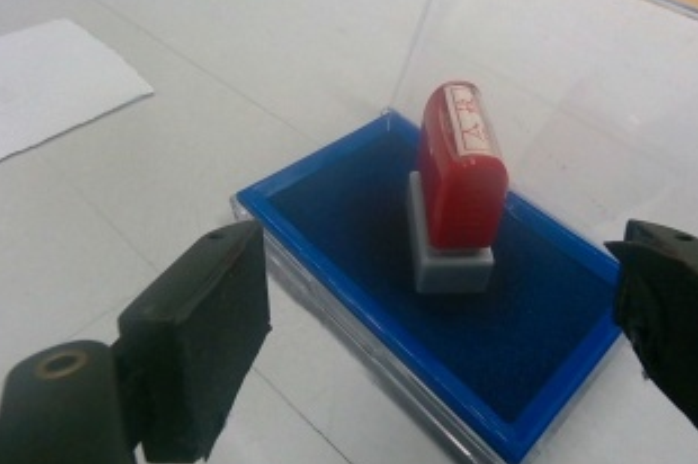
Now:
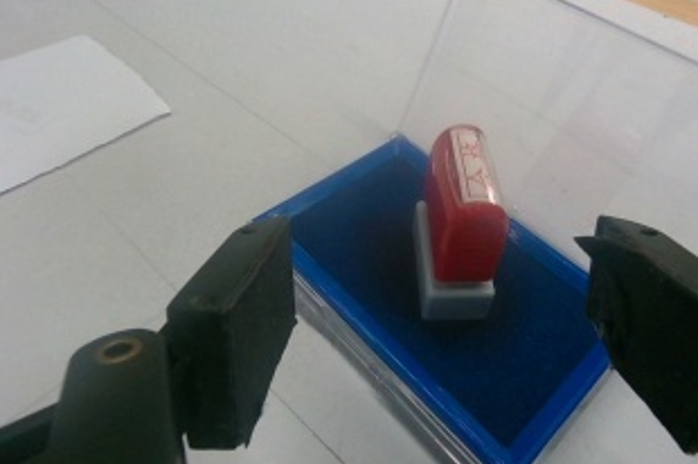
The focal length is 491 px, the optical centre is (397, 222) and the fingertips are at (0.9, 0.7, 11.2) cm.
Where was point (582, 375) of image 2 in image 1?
[588, 349]
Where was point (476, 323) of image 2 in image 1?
[475, 296]
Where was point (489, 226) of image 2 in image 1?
[487, 181]
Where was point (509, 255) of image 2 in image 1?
[509, 228]
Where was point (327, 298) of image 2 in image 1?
[316, 273]
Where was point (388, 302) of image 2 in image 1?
[381, 277]
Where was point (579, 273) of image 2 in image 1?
[584, 246]
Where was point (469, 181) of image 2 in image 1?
[464, 134]
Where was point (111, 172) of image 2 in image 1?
[89, 151]
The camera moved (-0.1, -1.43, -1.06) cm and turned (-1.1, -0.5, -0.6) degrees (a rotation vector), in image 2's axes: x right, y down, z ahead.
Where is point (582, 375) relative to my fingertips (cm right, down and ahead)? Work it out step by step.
Same point in image 1: (588, 349)
Lens distortion: small
Corrected for the turn = (588, 349) rotated by (1.1, 0.5, 0.6) degrees = (591, 341)
Shift in y = 341 − 375 = -34 px
Pixels from centre = 341 − 222 = 119 px
Depth = (focal length × move down − pixels from centre × move ahead) / shift = (491 × (-1.43) − 119 × (-1.06)) / (-34) = (-702.13 − (-126.14)) / (-34) = -575.99 / (-34) = 16.9 cm
Right of the camera = (x − centre x) × depth / focal length = (582 − 397) × 16.9 / 491 = 6.4 cm
Down from the camera = (y − centre y) × depth / focal length = (375 − 222) × 16.9 / 491 = 5.3 cm
Offset = (right, down, depth) − fingertips = (6.4, 5.3, 16.9) − (0.9, 0.7, 11.2) = (5.5, 4.6, 5.7) cm
If I closed now, would that point be between the fingertips? no
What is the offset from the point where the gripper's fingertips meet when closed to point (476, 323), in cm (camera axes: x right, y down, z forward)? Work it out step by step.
Same point in image 1: (475, 296)
Lens distortion: small
Corrected for the turn = (475, 296) rotated by (1.1, 0.5, 0.6) degrees = (478, 287)
Shift in y = 287 − 323 = -36 px
Pixels from centre = 287 − 222 = 65 px
Depth = (focal length × move down − pixels from centre × move ahead) / shift = (491 × (-1.43) − 65 × (-1.06)) / (-36) = (-702.13 − (-68.9)) / (-36) = -633.23 / (-36) = 17.6 cm
Right of the camera = (x − centre x) × depth / focal length = (476 − 397) × 17.6 / 491 = 2.8 cm
Down from the camera = (y − centre y) × depth / focal length = (323 − 222) × 17.6 / 491 = 3.6 cm
Offset = (right, down, depth) − fingertips = (2.8, 3.6, 17.6) − (0.9, 0.7, 11.2) = (1.9, 2.9, 6.4) cm
If I closed now, would that point be between the fingertips? no
